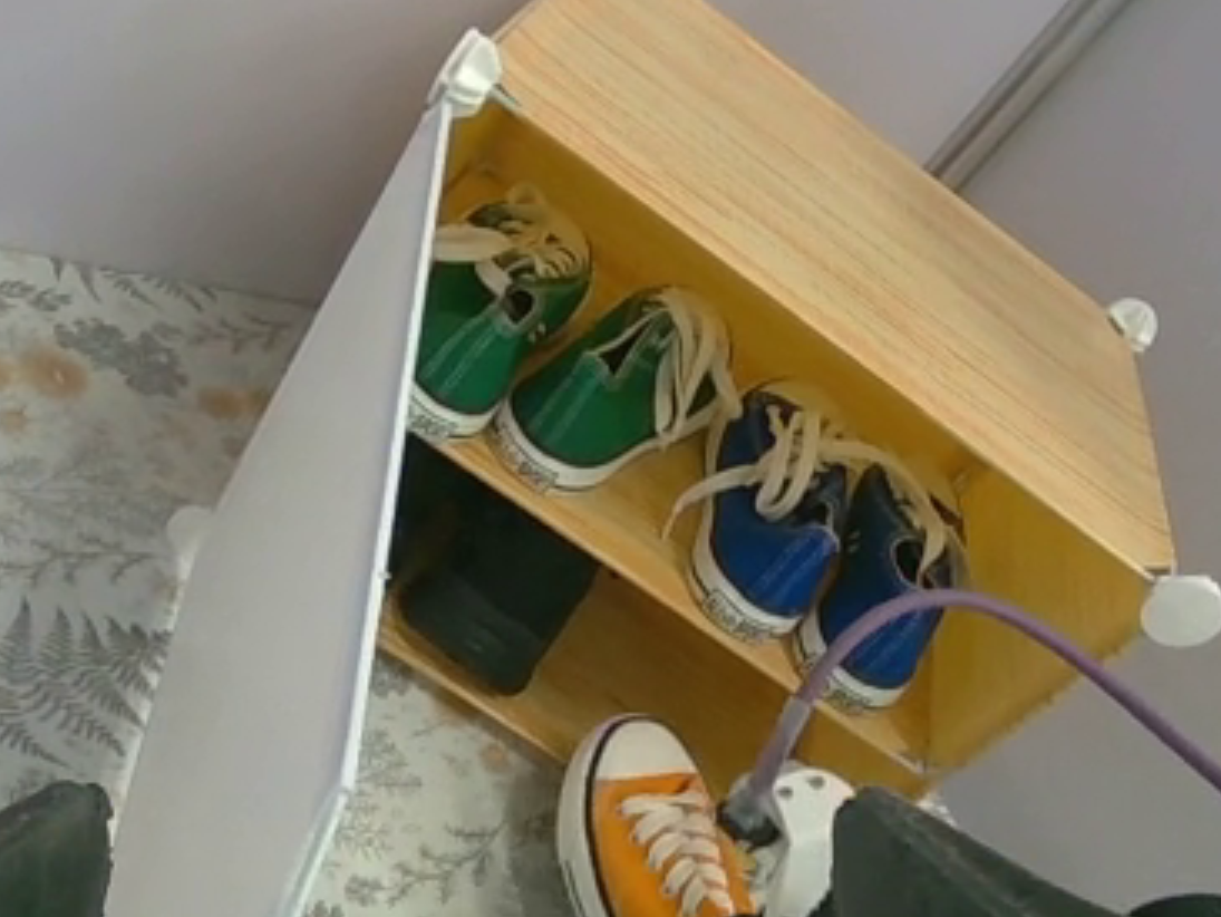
To reach the horizontal middle of the picture, the white knob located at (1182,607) must slide left.
If the robot picked up the blue shoe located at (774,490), it would carry it to the white knob by moving it to the right in the frame.
